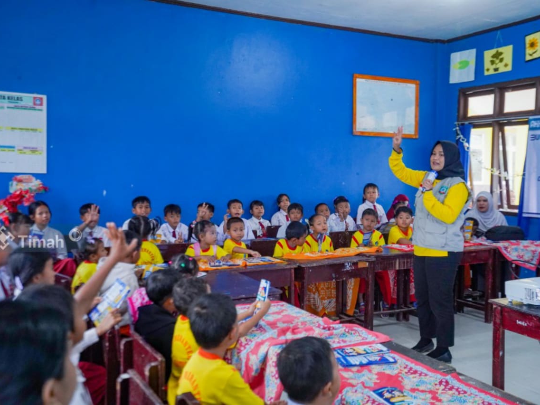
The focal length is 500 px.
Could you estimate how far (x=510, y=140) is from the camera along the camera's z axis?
247 inches

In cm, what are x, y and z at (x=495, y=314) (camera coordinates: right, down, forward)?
(119, 59, 259)

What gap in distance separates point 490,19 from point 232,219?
4214 mm

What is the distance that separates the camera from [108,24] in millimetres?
5262

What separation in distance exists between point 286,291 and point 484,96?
4.32 m

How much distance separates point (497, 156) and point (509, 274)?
189cm

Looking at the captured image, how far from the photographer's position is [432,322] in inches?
138

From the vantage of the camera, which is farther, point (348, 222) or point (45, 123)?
point (348, 222)

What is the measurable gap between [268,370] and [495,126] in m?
5.62

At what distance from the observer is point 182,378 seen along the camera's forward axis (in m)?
1.67

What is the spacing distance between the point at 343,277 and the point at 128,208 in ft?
8.59

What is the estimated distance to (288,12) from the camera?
19.3ft

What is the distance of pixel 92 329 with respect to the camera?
6.72 feet

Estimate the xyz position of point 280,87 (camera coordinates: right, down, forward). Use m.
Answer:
(0.13, -1.44, 6.22)

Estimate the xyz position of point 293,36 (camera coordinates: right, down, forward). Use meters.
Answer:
(0.30, -2.09, 6.25)

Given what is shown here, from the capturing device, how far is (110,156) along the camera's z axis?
5.36 meters

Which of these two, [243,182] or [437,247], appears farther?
[243,182]

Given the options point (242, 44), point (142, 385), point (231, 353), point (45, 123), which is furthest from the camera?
point (242, 44)

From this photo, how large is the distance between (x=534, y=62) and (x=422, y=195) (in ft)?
12.3

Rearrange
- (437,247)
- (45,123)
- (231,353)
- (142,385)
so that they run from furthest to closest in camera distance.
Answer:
(45,123) → (437,247) → (231,353) → (142,385)

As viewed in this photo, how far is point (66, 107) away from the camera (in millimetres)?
5139

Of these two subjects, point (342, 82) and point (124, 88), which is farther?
point (342, 82)

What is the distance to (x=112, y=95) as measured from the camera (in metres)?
5.34
